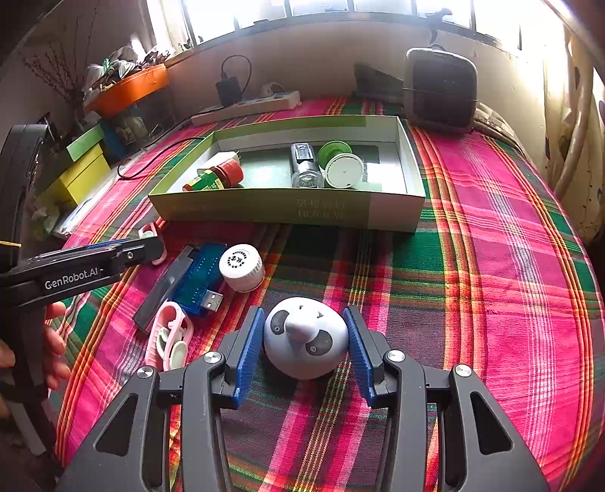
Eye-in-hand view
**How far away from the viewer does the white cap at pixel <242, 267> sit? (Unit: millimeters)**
138 millimetres

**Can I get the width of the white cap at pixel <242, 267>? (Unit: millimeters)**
26 millimetres

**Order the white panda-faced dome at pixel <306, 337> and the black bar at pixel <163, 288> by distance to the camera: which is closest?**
The white panda-faced dome

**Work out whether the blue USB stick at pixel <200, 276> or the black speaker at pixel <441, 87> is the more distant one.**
The black speaker

